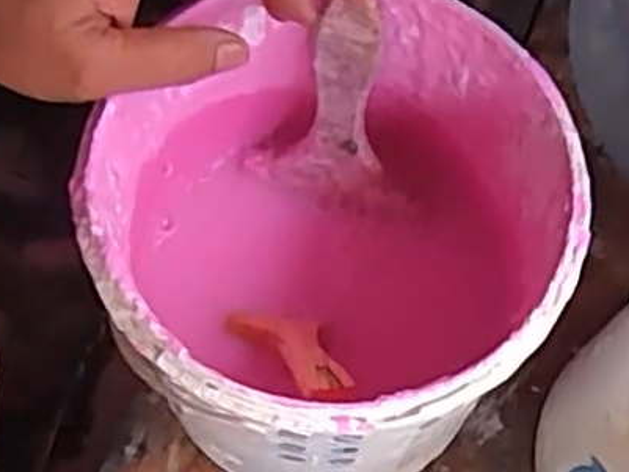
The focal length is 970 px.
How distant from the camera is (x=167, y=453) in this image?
0.500 m

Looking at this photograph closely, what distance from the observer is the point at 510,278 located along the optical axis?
453 mm

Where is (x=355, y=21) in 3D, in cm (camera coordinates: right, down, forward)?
(1.6, -8.2, 38.6)

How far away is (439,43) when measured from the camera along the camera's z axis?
405 mm

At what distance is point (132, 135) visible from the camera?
395mm

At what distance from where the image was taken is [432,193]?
469 mm

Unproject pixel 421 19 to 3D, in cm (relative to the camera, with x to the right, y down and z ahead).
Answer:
(4.3, -8.5, 39.8)

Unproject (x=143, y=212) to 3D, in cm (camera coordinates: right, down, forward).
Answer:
(-7.8, -1.0, 45.4)

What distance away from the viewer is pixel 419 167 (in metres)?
0.468

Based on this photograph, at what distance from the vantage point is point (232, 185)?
48.8cm

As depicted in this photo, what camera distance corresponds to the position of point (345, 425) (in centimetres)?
32.6

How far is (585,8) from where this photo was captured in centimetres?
55.7
